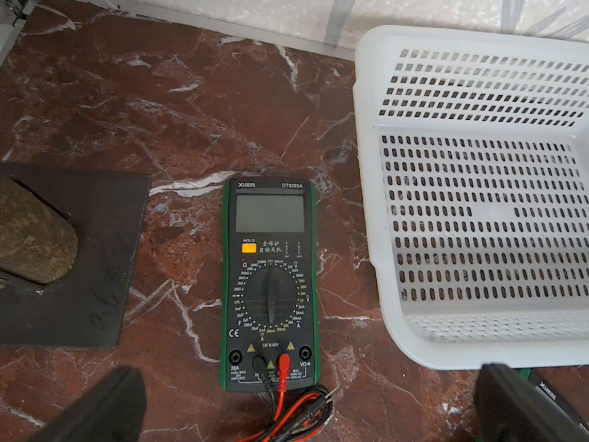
<question>Of the green multimeter at pixel column 270, row 285 and the dark base plate at pixel column 103, row 256, which is nearer to your fingertips?</question>
<answer>The green multimeter.</answer>
